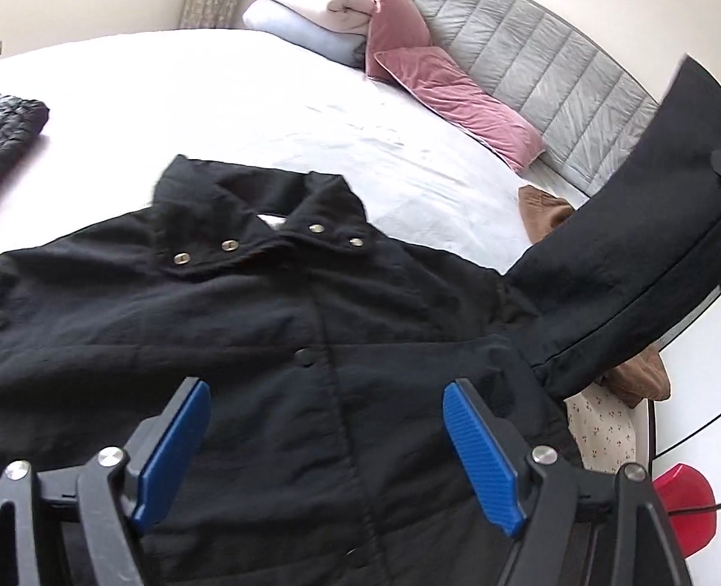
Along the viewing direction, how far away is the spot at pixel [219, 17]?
155.9 cm

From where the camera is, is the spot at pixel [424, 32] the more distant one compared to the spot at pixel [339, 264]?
yes

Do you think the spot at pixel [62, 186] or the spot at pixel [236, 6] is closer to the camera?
the spot at pixel [62, 186]

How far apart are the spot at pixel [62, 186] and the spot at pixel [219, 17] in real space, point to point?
203.8 cm

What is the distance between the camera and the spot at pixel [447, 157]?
85.8 cm

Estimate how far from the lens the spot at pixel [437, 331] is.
35.0 cm

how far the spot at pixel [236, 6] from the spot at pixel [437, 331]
233.6 cm

